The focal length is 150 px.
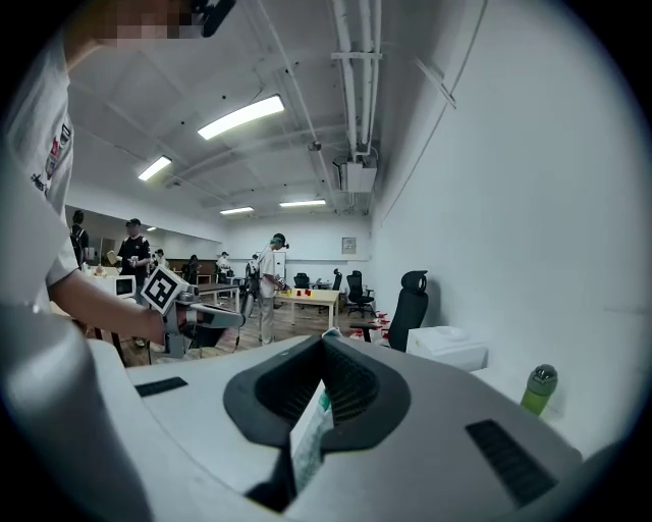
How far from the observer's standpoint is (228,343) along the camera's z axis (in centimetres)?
205.4

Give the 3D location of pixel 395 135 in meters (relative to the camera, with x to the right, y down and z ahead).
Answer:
(0.984, -1.712, 1.659)

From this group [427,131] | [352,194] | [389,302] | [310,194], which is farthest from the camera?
[310,194]

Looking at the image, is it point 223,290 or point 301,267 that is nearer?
point 223,290

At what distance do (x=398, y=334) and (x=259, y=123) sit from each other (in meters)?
3.590

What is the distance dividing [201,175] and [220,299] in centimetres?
381.0

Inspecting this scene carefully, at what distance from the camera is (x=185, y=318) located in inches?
8.22

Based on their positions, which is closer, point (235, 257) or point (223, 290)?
point (223, 290)

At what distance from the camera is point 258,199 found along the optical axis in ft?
15.637

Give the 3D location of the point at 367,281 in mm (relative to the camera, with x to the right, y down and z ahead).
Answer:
(1488, 753, 5160)

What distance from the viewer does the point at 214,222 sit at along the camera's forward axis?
17.530 feet

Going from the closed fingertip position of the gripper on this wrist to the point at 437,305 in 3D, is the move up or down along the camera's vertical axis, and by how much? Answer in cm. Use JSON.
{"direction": "down", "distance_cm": 27.9}

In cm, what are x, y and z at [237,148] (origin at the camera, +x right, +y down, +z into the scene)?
(-176.5, -229.3, 251.6)

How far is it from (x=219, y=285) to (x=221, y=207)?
11.951ft

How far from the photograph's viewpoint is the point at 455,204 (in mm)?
733

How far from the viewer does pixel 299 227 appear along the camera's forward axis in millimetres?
5504

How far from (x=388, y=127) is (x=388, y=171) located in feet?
2.350

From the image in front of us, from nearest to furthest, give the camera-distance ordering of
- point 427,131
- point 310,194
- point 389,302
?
point 427,131 < point 389,302 < point 310,194

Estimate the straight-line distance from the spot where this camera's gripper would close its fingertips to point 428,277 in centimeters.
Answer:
135.7

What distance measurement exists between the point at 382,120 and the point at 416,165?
4.459 ft

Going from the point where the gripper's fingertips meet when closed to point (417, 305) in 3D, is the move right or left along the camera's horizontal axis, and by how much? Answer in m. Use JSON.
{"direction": "right", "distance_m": 0.653}

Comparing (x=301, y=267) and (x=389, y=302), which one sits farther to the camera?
(x=301, y=267)

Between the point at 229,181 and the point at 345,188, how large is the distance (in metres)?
3.316

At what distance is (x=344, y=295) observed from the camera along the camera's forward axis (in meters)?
5.023

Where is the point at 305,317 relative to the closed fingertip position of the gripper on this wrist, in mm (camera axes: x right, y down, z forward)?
(-460, 1377, 3575)

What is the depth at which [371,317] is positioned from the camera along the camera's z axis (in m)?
3.729

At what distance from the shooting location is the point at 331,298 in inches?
89.95
